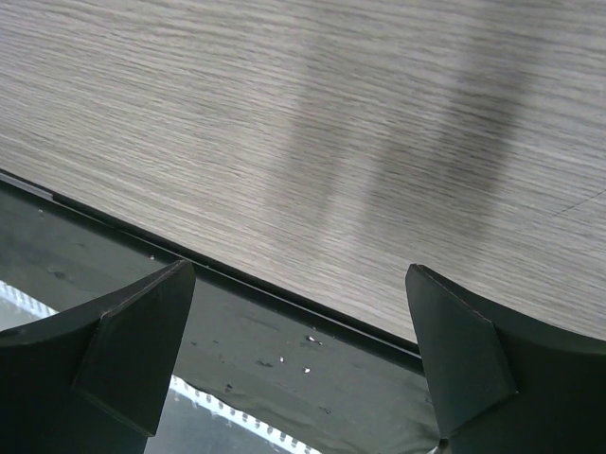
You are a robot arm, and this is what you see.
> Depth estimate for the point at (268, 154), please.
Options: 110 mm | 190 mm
190 mm
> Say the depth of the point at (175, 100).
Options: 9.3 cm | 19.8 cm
19.8 cm
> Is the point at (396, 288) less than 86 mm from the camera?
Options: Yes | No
No
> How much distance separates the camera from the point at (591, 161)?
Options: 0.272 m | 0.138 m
0.138 m
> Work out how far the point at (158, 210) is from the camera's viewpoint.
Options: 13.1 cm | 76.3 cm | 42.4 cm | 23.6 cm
23.6 cm
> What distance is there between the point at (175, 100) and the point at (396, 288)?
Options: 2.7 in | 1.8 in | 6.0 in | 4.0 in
6.0 in
